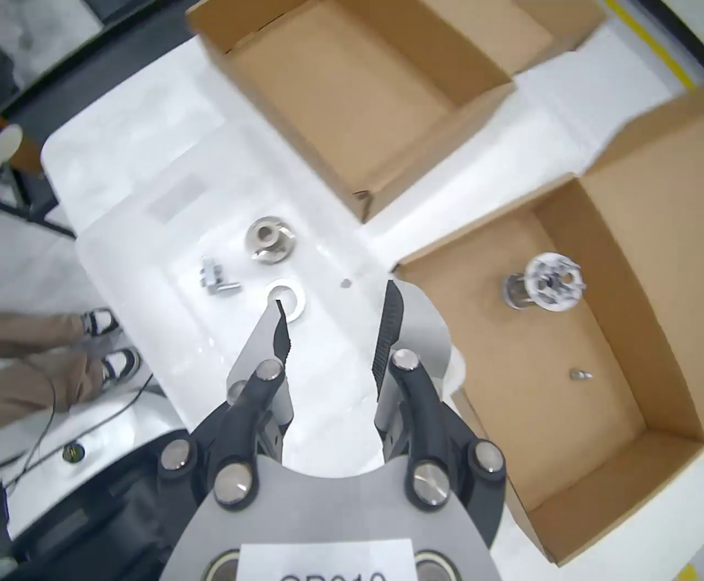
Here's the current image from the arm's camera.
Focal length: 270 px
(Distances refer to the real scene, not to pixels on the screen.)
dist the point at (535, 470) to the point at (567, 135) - 0.430 metres
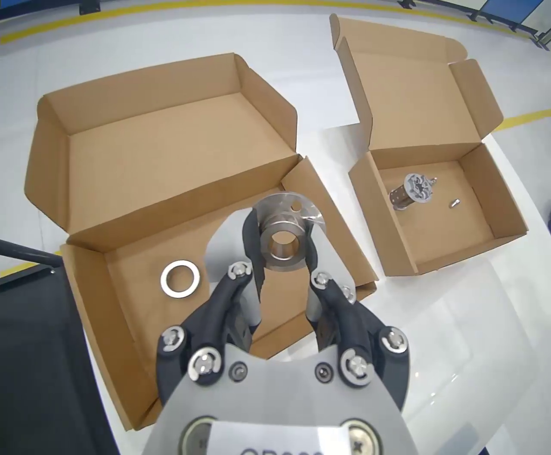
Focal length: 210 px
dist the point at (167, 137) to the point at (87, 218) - 0.167 metres
